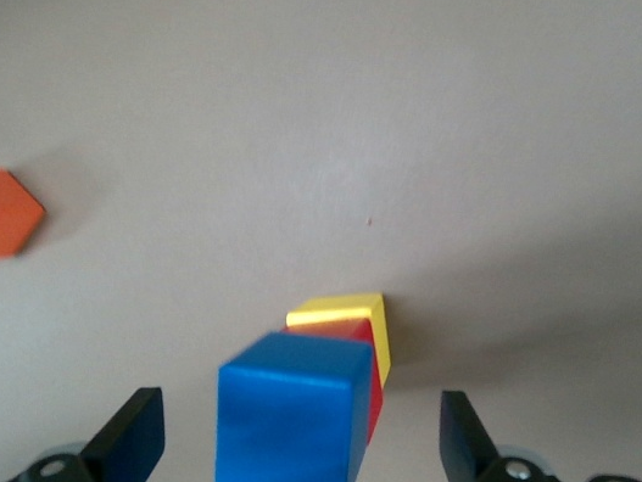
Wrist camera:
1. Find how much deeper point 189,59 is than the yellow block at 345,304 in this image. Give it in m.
About 0.053 m
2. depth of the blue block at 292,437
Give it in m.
About 0.158 m
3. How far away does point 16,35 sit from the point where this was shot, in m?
About 0.361 m
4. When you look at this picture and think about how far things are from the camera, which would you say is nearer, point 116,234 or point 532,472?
Point 532,472
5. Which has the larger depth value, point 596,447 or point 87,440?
Point 87,440
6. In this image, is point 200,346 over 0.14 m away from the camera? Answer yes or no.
Yes
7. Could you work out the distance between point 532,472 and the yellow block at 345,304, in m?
About 0.174 m
